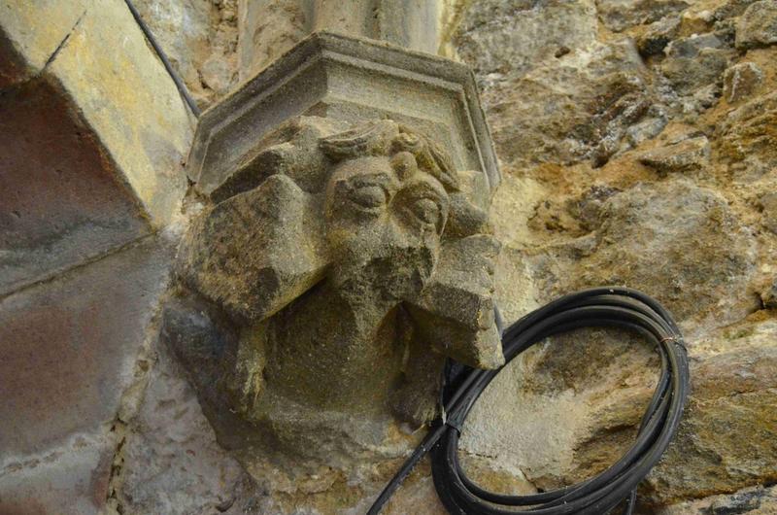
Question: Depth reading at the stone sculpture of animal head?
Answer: ~1.06 meters

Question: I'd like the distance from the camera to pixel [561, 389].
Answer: ~1.24 meters

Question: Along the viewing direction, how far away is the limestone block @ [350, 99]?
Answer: ~1.20 meters

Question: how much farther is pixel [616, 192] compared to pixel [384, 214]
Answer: ~0.31 meters

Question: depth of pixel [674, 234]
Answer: ~1.29 meters

